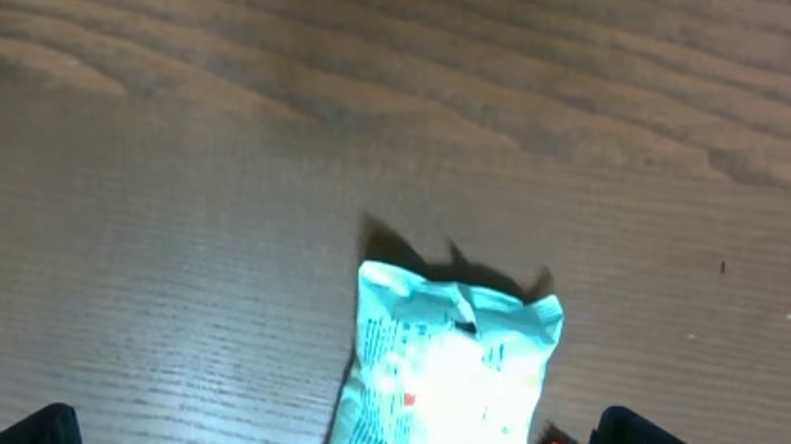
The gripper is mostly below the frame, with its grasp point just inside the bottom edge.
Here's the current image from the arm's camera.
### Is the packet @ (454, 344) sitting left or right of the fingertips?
right

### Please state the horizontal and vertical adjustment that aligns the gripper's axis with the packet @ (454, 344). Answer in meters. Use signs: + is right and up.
(0.047, -0.070)

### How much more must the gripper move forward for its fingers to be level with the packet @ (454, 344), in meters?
0.117

